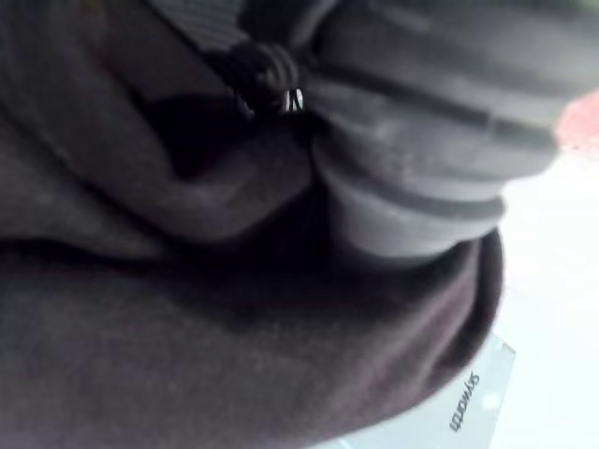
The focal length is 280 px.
In this photo, of point <584, 58> and point <301, 109>, the one closer to the camera is point <584, 58>.
The depth of point <72, 213> is 57 millimeters.
Seen from the camera, point <310, 76> lies at a depth of 53 millimeters.
Point <153, 23> is at a depth of 67 millimeters.
The straight-line distance between point <72, 213> and point <310, 76> is 54 millimeters.
Point <239, 36> has a depth from the camera of 79 millimeters.
